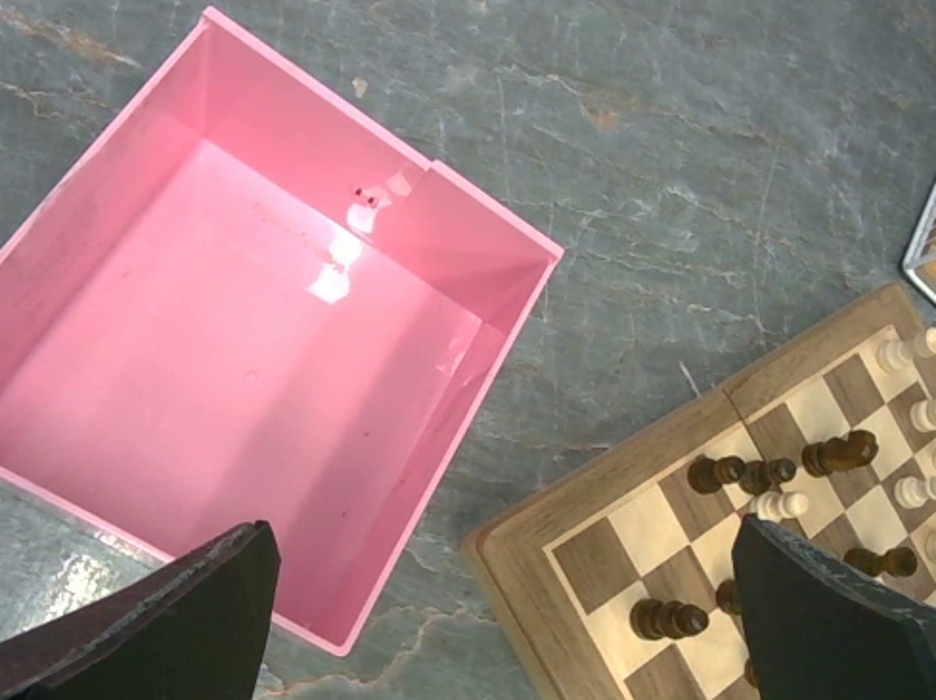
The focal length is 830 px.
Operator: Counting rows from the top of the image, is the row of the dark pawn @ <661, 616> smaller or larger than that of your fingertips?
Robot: larger
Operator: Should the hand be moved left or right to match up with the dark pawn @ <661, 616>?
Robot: right
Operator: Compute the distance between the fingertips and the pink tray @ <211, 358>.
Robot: 8.5 inches
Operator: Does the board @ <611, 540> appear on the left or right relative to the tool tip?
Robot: right
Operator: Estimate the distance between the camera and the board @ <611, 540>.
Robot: 13.8 inches
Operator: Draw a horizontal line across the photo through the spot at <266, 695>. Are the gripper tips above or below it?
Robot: above
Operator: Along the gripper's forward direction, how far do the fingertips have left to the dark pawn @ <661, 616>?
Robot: 2.8 inches
